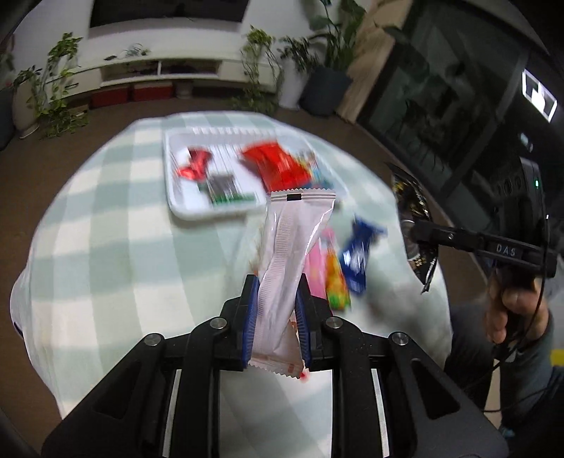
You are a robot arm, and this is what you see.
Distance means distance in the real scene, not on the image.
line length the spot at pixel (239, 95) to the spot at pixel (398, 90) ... 76.7 inches.
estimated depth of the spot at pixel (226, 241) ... 10.2 inches.
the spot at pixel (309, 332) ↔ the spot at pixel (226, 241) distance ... 7.7 inches.
